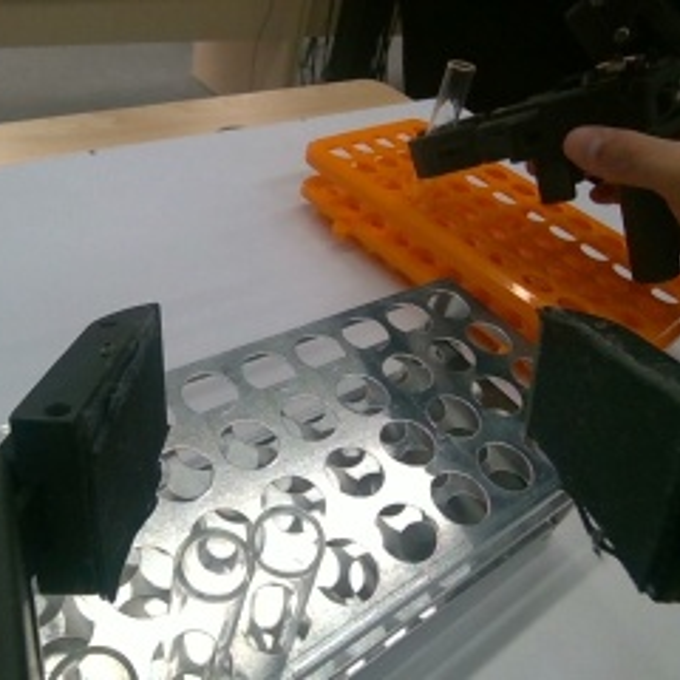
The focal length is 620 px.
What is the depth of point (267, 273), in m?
0.38
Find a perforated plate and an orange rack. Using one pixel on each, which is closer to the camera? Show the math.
Perforated plate: pixel (349, 417), depth: about 20.3 cm
Orange rack: pixel (463, 228), depth: about 36.3 cm
Comparison: 20.3 < 36.3
Closer to the camera: perforated plate
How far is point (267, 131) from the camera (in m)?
0.53
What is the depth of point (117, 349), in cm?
8.6
